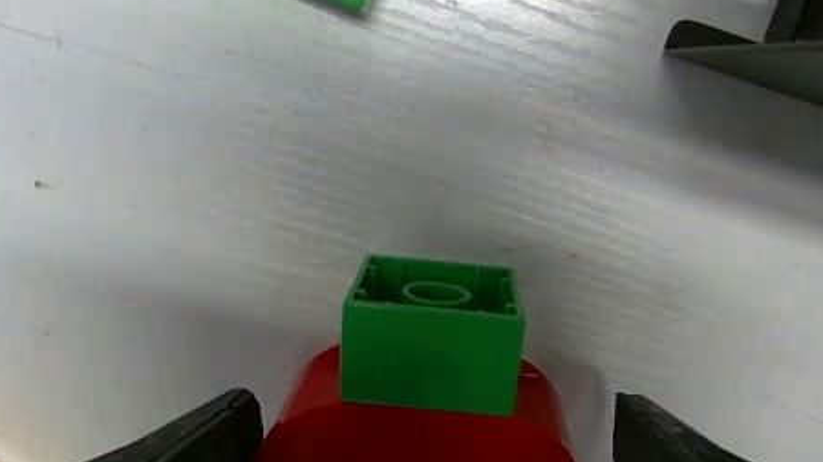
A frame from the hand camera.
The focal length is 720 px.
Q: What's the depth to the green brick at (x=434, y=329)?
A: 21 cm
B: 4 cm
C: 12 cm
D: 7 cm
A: C
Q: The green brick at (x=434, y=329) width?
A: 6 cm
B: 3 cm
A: B
